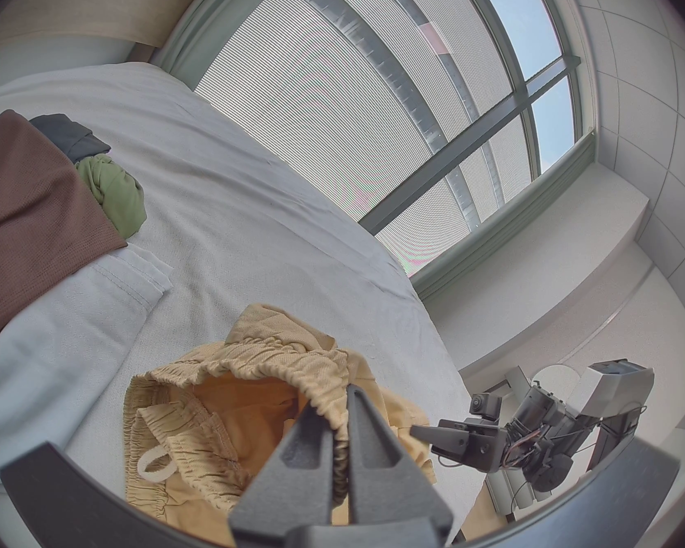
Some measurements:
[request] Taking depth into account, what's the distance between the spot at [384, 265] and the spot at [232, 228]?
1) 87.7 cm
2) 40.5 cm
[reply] 1
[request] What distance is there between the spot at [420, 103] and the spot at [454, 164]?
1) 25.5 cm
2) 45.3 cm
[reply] 2
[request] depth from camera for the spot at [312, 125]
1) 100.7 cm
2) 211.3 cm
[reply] 1
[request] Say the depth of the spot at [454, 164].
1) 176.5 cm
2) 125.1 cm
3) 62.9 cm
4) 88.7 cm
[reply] 2
